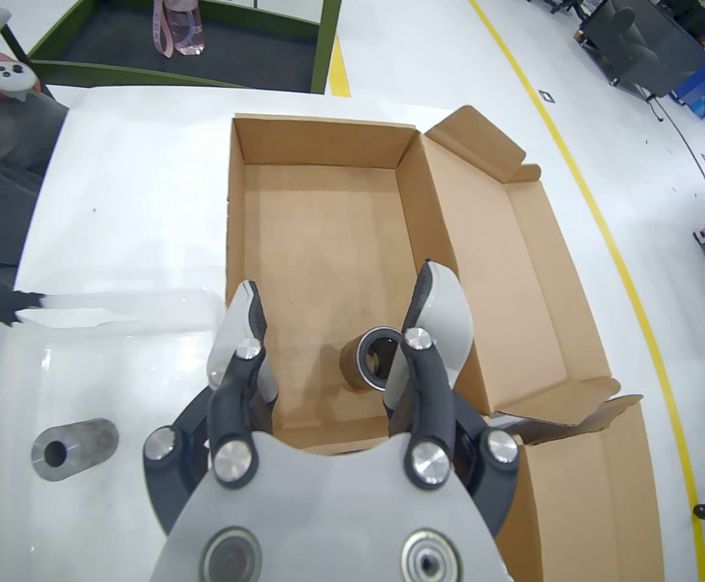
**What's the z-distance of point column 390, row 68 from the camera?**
1.466 m

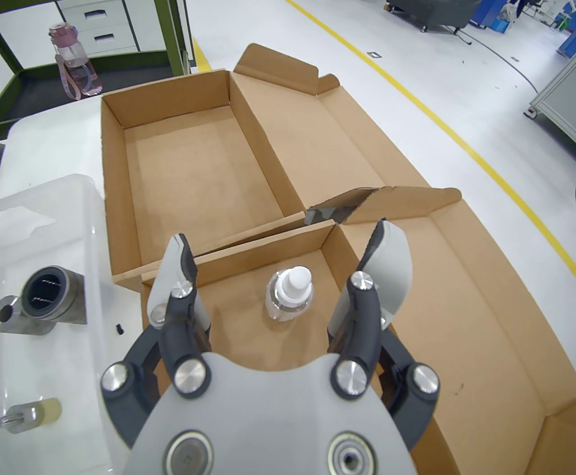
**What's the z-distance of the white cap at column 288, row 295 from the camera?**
0.153 m

